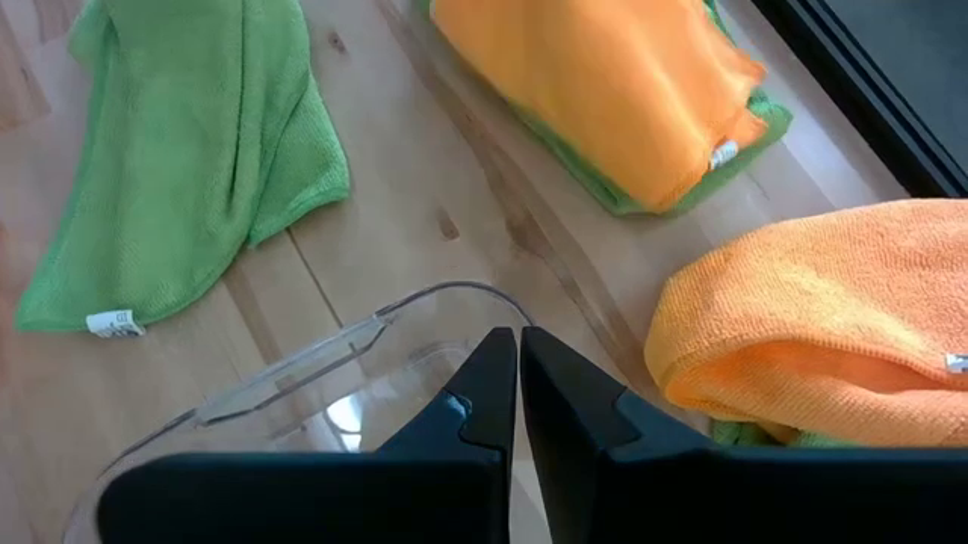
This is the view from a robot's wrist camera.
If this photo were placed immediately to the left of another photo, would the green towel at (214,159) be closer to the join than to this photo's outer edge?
No
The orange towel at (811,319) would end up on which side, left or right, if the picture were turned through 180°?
Left
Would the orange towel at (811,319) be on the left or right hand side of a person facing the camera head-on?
Left
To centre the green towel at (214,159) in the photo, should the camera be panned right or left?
Left
